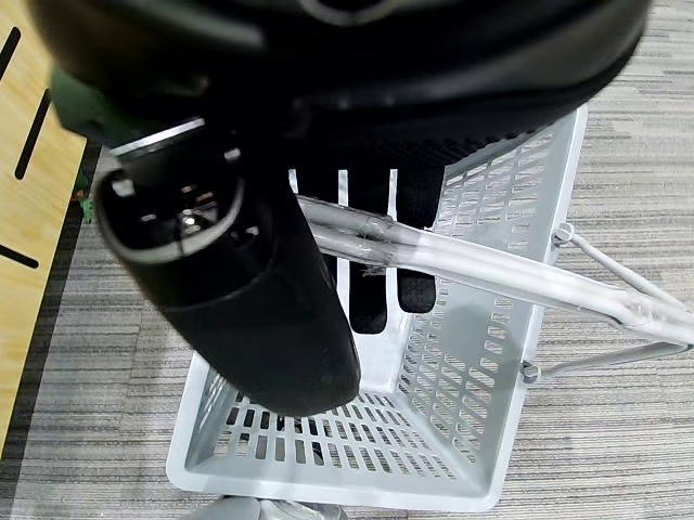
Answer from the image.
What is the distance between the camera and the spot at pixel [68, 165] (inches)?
about 24.7 in
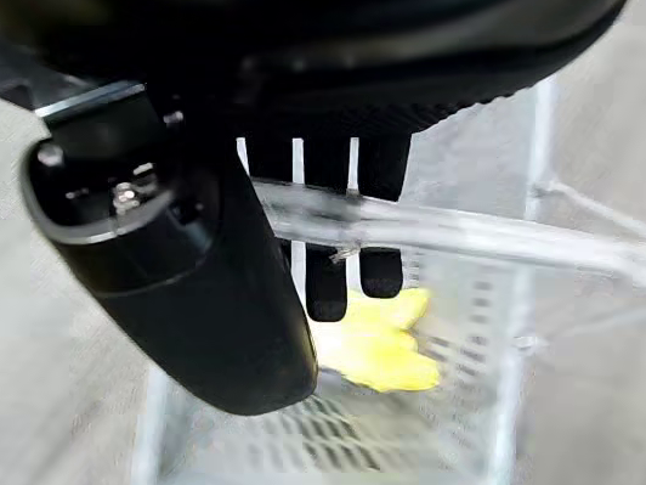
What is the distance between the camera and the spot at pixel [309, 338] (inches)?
about 3.5 in
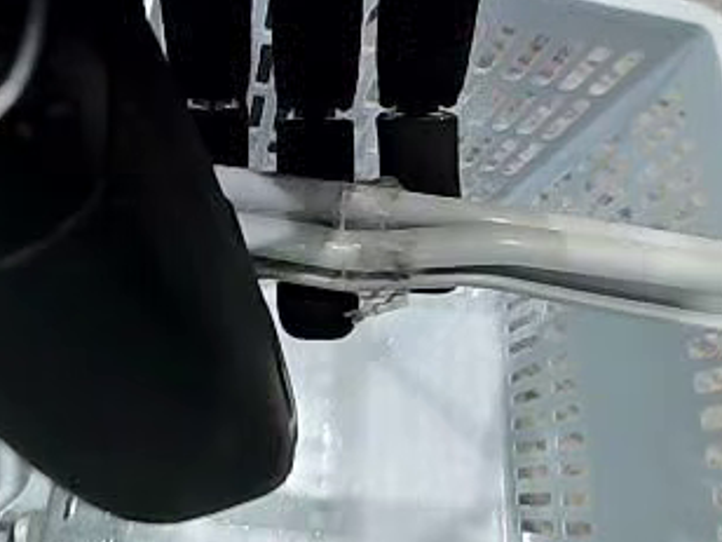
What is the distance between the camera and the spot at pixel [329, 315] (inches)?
about 5.5 in
